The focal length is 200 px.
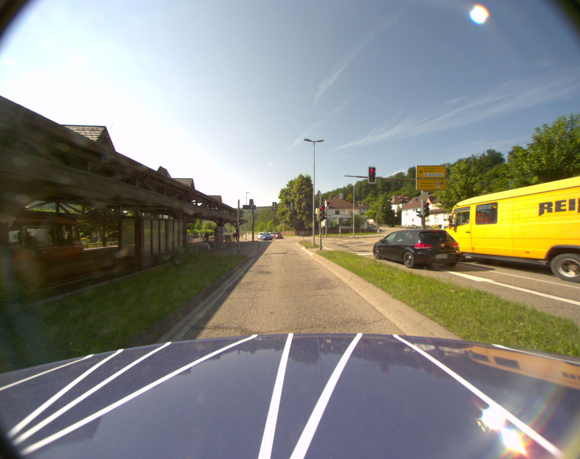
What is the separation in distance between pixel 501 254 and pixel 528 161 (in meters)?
12.7

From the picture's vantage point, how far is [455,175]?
2497cm

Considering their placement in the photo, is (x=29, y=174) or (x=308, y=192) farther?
(x=308, y=192)

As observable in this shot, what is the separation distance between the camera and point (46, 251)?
41.5 feet

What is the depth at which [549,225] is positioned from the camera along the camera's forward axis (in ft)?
18.7

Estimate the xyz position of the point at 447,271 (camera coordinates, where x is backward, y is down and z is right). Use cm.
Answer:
(-746, 145, 572)

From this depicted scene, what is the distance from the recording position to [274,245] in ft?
78.8

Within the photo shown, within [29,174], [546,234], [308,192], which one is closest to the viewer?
[29,174]

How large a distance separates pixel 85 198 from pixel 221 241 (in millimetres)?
12109

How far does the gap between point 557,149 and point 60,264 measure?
1238 inches

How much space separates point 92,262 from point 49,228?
3242 millimetres

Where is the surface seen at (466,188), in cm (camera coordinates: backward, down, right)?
(-2538, -532, 2184)

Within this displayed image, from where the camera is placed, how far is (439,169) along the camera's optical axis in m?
15.8

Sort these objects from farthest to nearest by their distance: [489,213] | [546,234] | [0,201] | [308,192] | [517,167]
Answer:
[308,192] > [517,167] > [489,213] > [546,234] > [0,201]

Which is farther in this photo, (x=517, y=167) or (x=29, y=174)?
(x=517, y=167)

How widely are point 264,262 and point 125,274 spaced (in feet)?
19.3

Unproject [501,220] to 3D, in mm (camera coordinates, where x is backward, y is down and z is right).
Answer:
(-6924, -368, 7152)

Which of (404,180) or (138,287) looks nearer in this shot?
(138,287)

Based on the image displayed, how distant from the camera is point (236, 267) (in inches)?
355

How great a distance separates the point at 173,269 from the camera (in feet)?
28.5

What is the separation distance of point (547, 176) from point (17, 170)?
23.5 meters

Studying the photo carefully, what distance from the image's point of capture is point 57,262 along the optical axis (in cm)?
1325

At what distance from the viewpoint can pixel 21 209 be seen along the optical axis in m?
5.43
